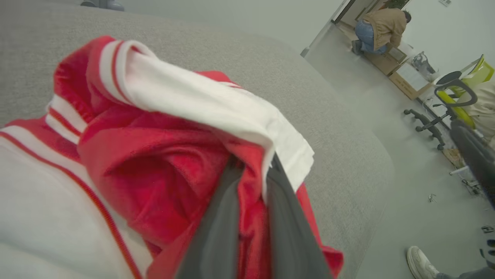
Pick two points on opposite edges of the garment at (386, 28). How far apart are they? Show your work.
Real size ≈ 40.9 cm
Edge pixels: (374, 32), (406, 23)
Apparent size = sqrt((406 - 374)^2 + (32 - 23)^2) = 33 px
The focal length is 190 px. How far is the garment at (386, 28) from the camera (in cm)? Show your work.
Depth = focal length * real size / apparent size = 190 * 40.9 / 33 = 235.5 cm
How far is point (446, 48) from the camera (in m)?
2.541
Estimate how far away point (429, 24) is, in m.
2.575
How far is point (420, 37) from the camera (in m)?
2.674
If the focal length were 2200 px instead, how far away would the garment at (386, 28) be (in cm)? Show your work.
Depth = focal length * real size / apparent size = 2200 * 40.9 / 33 = 2726.7 cm
